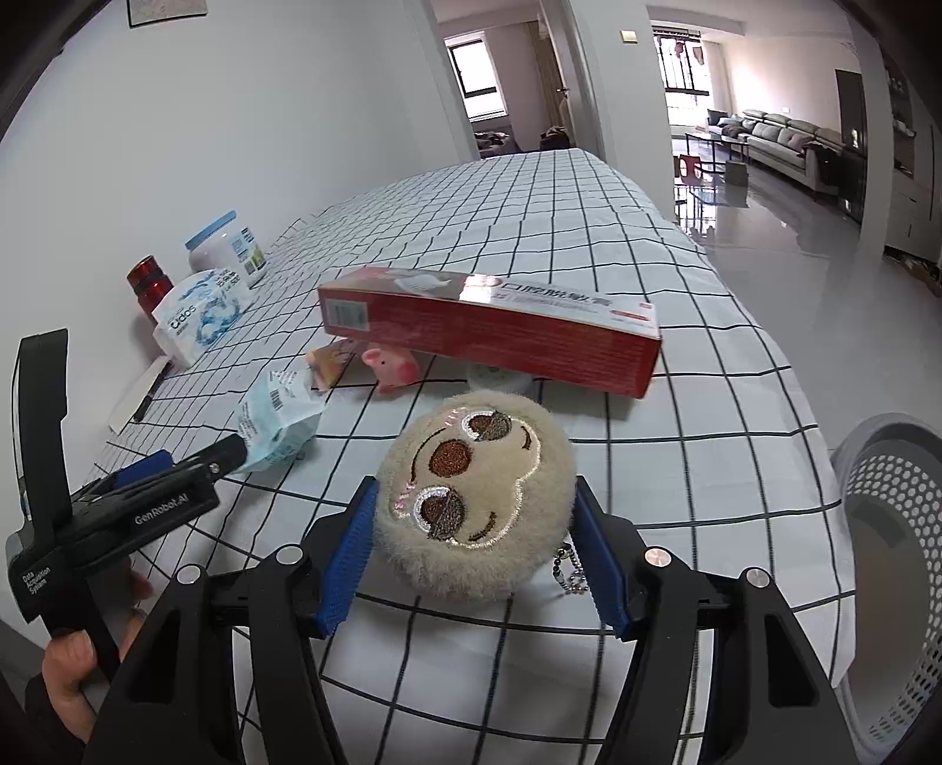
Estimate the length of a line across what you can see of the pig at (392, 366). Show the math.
Physical size ≈ 2.9 cm
Endpoints: (382, 345), (401, 386)
Size in the image = √((401 - 382)² + (386 - 345)²) = 45 px
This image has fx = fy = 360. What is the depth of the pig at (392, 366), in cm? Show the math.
Depth = focal length × physical size / size in the image = 360 × 2.9 / 45 = 23.2 cm
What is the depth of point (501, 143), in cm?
335.7
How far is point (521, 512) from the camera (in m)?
0.096
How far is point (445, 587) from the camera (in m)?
0.091
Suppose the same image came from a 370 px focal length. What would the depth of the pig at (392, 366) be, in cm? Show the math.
Depth = focal length × physical size / size in the image = 370 × 2.9 / 45 = 23.8 cm
